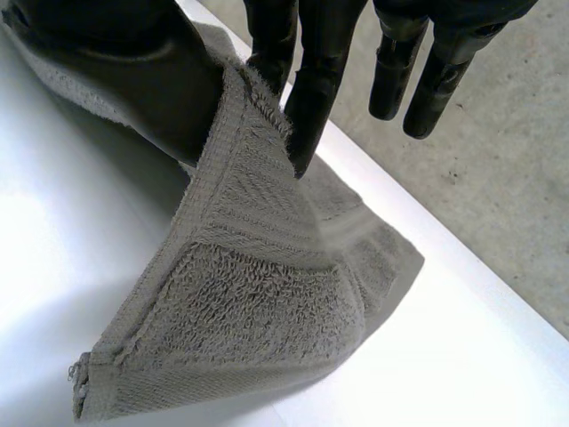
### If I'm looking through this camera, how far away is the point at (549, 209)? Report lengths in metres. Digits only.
0.540

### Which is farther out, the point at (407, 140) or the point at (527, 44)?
point at (407, 140)

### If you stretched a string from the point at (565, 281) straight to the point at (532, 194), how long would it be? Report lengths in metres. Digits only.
0.144

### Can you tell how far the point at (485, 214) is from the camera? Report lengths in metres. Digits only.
0.590

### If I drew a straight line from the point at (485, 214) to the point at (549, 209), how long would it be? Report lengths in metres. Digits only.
0.088

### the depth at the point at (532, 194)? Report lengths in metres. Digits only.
0.550

